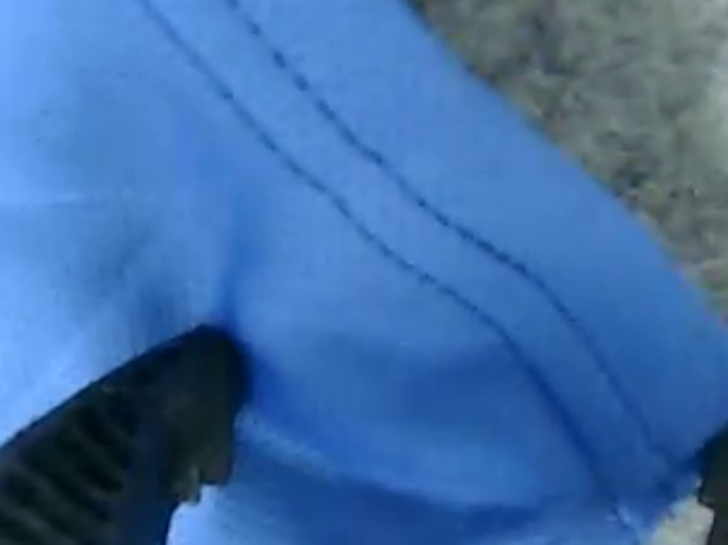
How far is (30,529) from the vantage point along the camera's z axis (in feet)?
0.31

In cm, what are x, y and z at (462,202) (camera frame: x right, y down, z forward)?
(1.0, -0.7, 10.7)

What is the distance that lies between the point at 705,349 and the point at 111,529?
58mm

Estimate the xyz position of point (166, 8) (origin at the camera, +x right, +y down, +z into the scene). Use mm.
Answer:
(-19, -26, 105)

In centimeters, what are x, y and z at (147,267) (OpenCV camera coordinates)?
(-2.4, 0.0, 11.8)

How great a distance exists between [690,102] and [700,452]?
0.113 ft

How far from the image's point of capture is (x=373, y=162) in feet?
0.35

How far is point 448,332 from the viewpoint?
0.372 ft

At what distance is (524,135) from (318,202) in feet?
0.07

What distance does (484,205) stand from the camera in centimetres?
10.7

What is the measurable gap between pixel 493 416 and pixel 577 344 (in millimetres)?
12

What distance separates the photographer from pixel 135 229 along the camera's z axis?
116 mm

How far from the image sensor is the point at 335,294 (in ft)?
0.37

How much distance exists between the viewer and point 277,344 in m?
0.12

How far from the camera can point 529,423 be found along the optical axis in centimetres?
11.5

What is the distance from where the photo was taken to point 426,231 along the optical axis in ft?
0.36

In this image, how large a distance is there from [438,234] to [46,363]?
0.156 feet
